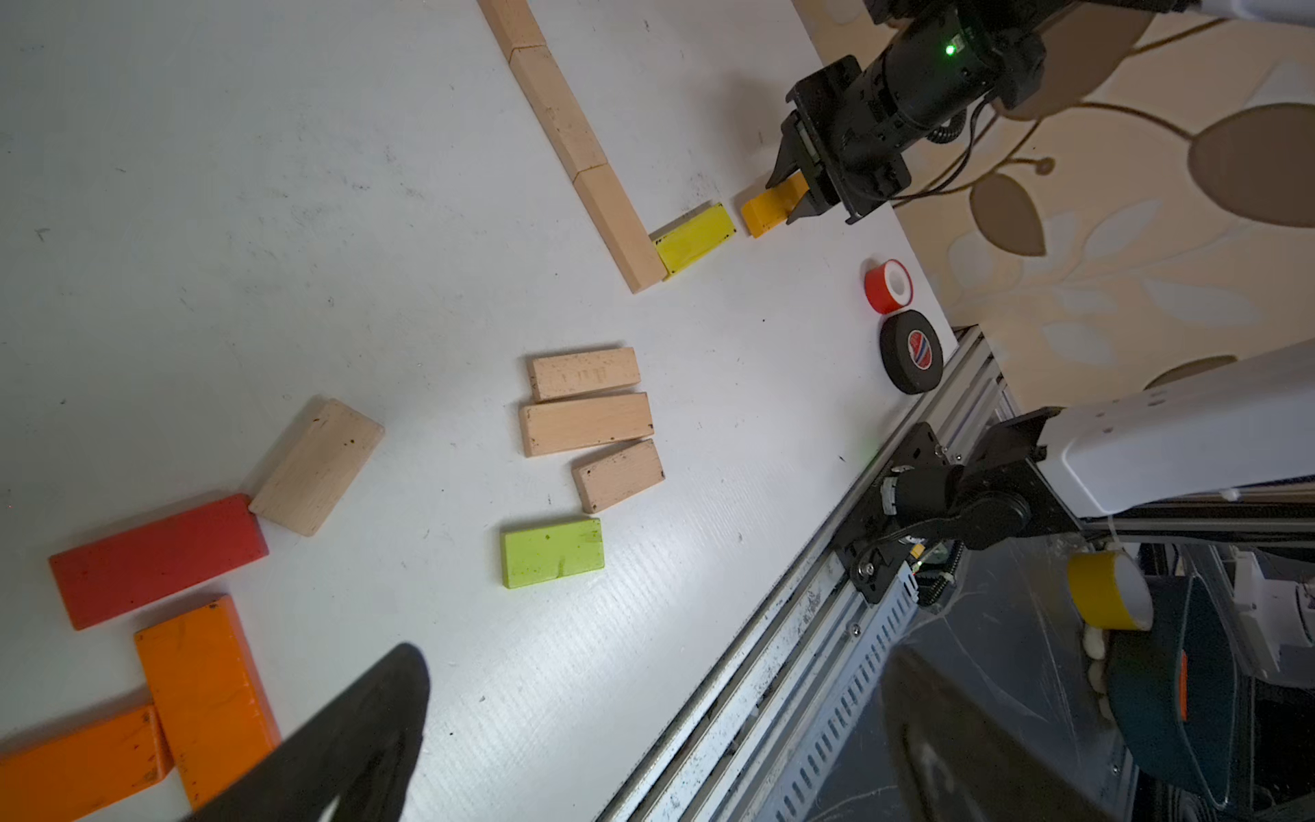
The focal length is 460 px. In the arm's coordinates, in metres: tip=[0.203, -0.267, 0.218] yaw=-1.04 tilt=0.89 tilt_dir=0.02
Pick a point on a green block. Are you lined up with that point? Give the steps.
Green block: at (555, 552)
Where the gripper would land, going straight down: (475, 595)
Offset right in the image ~ 0.040 m
Offset up in the image ~ 0.021 m
Image right, in the arm's axes = (cos(yaw), sin(yaw)) = (cos(-1.04), sin(-1.04)) = (0.506, -0.862)
Image up, in the arm's axes = (-sin(yaw), cos(yaw)) = (0.862, 0.506)
Move = offset right * image right + offset up * image up = 0.040 * (0.506, -0.862) + 0.021 * (0.862, 0.506) = (0.038, -0.024) m
New position = tip + move = (0.203, -0.267) + (0.038, -0.024) = (0.241, -0.291) m
Length of the move = sqrt(0.038**2 + (-0.024)**2) = 0.045 m
Lined up (within 0.02 m)? 0.045 >= 0.02, so no
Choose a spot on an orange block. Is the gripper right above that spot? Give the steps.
Orange block: at (221, 731)
Where the gripper would land, going straight down: (475, 595)
Offset right in the image ~ -0.099 m
Offset up in the image ~ -0.046 m
Image right, in the arm's axes = (cos(yaw), sin(yaw)) = (cos(-1.04), sin(-1.04)) = (0.506, -0.862)
Image up, in the arm's axes = (-sin(yaw), cos(yaw)) = (0.862, 0.506)
Move = offset right * image right + offset up * image up = -0.099 * (0.506, -0.862) + (-0.046) * (0.862, 0.506) = (-0.090, 0.062) m
New position = tip + move = (0.203, -0.267) + (-0.090, 0.062) = (0.113, -0.205) m
Length of the move = sqrt((-0.090)**2 + 0.062**2) = 0.109 m
Lined up (within 0.02 m)? 0.109 >= 0.02, so no
